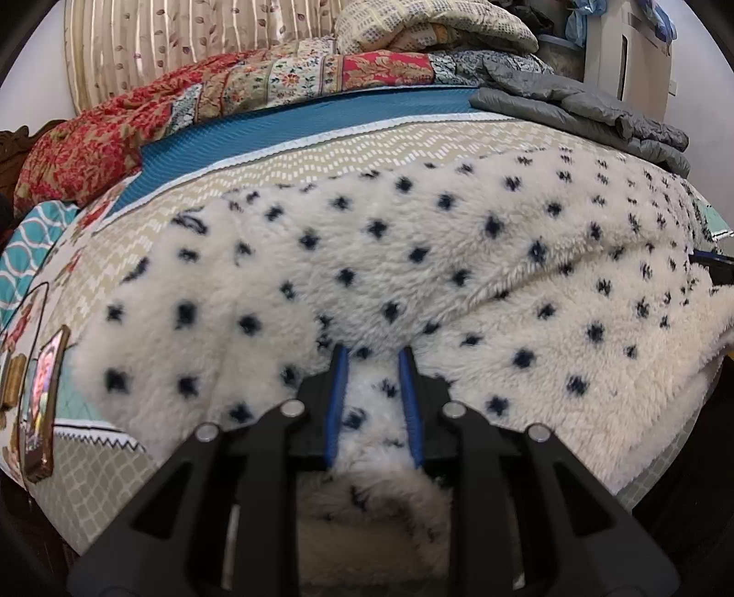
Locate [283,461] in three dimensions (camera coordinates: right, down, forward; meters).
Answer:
(-0.021, 0.041, 0.057)

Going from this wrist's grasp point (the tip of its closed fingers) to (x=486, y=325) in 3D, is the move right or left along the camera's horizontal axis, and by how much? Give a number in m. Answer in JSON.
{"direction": "right", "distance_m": 0.049}

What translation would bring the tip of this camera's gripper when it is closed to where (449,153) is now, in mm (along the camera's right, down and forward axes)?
(91, -193, 158)

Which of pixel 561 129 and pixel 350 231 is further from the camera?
pixel 561 129

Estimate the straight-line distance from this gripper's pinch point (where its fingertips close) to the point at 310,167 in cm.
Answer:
26.4

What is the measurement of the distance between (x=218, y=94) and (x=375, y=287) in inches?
29.78

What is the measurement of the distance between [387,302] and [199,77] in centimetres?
118.6

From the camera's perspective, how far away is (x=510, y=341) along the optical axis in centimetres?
10.4

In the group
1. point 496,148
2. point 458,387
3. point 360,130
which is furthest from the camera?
point 360,130

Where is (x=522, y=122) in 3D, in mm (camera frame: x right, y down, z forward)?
(273, -302, 389)

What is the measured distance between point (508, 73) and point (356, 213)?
59.1 centimetres

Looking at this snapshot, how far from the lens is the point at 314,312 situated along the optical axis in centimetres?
11.2

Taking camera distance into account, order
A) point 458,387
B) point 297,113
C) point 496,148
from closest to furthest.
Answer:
point 458,387, point 496,148, point 297,113

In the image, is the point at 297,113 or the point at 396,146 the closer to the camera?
the point at 396,146

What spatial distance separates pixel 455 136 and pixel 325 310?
0.334 m

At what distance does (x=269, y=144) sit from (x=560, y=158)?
42.9 cm

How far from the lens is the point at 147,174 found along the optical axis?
1.513 feet

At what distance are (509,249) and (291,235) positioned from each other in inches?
3.54

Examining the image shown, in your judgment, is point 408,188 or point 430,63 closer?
point 408,188

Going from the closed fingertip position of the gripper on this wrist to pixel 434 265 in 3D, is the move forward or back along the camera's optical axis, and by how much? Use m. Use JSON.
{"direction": "back", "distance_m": 0.023}

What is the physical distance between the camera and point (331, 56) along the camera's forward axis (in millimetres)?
542

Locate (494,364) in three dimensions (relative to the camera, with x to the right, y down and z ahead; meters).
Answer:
(0.049, 0.029, 0.102)

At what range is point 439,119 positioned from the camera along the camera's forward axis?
40.0cm

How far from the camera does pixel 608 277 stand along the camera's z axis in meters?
0.096

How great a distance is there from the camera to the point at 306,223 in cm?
11.4

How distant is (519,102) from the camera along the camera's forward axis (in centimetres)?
39.0

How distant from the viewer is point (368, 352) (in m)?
0.118
